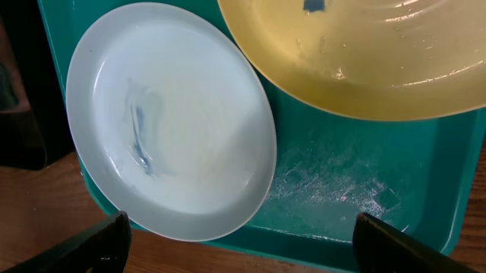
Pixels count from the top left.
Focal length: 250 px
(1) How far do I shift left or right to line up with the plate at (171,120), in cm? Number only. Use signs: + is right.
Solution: -5.7
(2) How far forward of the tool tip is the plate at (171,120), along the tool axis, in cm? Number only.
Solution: 11.5
